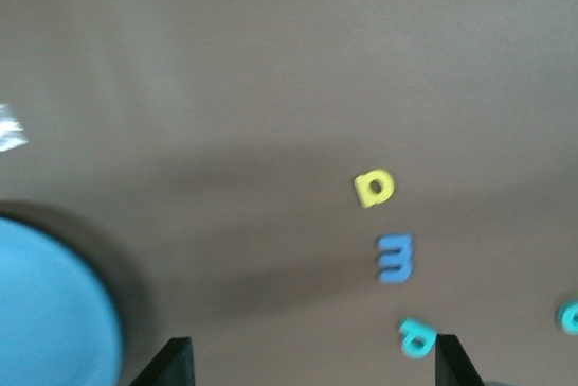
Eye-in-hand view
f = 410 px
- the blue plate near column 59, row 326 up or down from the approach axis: Down
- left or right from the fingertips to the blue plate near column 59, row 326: Left
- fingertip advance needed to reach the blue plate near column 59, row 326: 14.4 centimetres
